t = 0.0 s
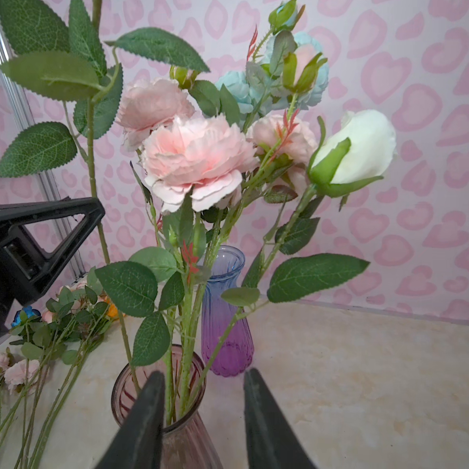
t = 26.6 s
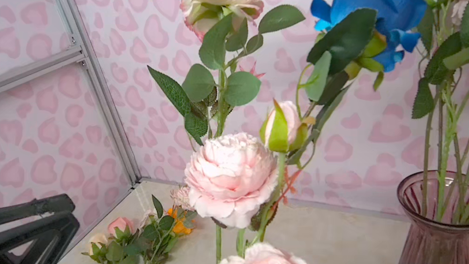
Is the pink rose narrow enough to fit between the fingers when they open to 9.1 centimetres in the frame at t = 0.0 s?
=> Yes
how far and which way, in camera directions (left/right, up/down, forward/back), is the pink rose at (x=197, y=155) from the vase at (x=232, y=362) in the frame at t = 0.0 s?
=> 5.8 centimetres left, 26.5 centimetres up, 33.5 centimetres back
